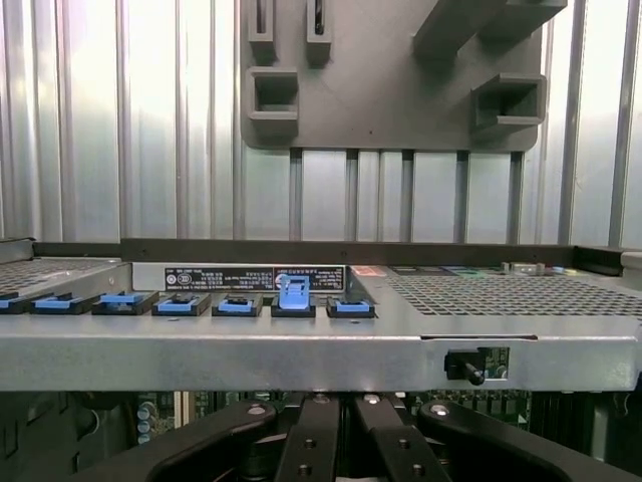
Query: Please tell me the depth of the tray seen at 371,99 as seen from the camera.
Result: ~273 mm
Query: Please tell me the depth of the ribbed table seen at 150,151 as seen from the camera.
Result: ~274 mm
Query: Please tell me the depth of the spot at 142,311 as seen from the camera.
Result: ~137 mm
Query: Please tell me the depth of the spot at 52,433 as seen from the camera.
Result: ~191 mm
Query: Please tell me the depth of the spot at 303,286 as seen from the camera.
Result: ~156 mm
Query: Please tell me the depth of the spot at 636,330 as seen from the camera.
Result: ~127 mm
